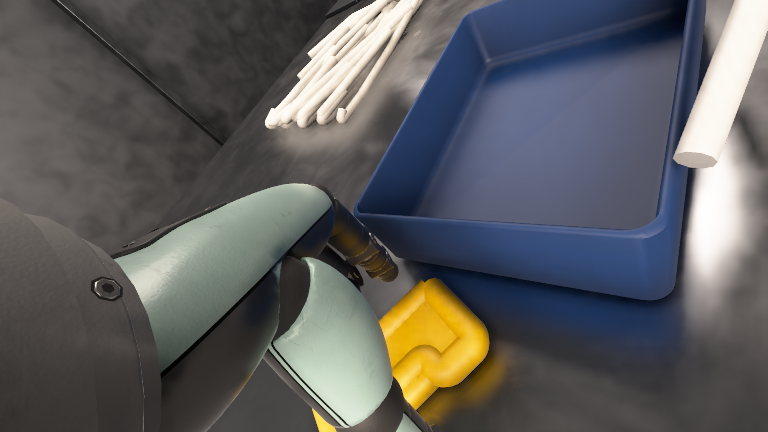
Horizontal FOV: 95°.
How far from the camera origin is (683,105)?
0.467 feet

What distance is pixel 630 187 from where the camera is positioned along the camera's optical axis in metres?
0.186

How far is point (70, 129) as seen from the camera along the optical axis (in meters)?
0.799

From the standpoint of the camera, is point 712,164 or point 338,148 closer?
point 712,164

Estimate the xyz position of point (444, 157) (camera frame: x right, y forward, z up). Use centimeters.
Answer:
(4.9, 28.8, 4.8)

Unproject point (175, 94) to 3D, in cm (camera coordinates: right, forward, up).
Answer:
(-54.4, 92.1, 31.7)

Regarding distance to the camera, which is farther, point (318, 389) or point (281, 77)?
point (281, 77)

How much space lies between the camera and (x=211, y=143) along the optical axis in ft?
3.349

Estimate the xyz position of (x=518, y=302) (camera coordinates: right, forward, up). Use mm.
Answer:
(72, 188, -46)

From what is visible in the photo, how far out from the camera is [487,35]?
12.41 inches

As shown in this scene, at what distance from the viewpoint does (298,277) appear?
88 millimetres

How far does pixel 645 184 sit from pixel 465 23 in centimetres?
20.7

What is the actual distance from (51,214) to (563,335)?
1028 millimetres

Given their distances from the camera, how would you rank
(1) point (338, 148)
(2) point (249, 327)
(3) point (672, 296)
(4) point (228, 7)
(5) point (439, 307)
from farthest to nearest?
(4) point (228, 7), (1) point (338, 148), (5) point (439, 307), (3) point (672, 296), (2) point (249, 327)

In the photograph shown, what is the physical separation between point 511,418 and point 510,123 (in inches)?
7.83

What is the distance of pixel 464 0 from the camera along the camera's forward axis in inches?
18.59

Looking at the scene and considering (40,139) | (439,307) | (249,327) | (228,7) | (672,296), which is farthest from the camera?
(228,7)

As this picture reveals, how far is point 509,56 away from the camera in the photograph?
0.321 metres

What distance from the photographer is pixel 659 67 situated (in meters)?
0.222

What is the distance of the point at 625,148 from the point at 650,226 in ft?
0.335

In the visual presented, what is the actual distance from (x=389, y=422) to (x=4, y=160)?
1.018 meters

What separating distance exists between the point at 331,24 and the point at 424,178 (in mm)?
707
